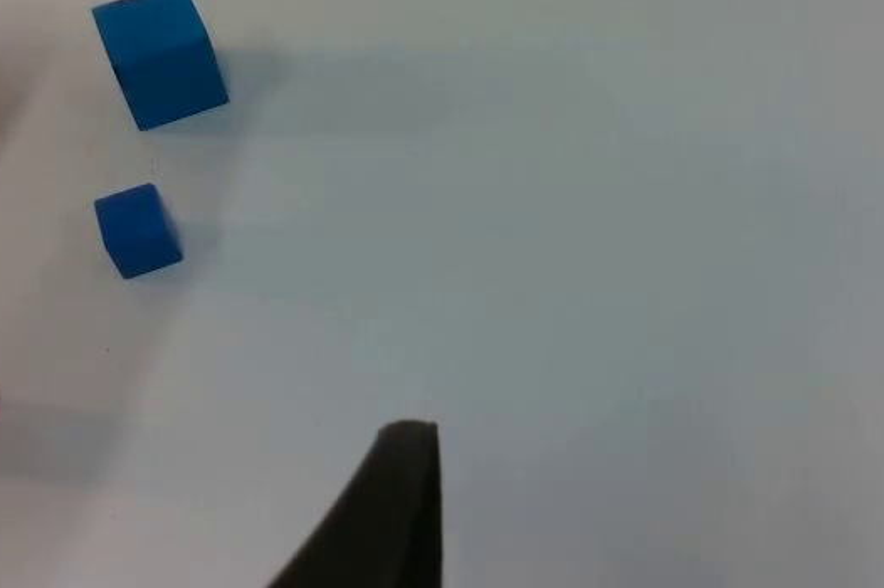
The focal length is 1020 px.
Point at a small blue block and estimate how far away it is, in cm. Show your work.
Location: (155, 37)
Opposite edges: (115, 70), (209, 38)
Size in pixels = √((209 - 115)² + (70 - 38)²) = 99 px
Actual size ≈ 4.8 cm
Depth = focal length · actual size / size in pixels = 1020 · 4.8 / 99 = 49.5 cm
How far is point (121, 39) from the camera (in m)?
0.516
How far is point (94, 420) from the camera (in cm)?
43.6
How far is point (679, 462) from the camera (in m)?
0.412
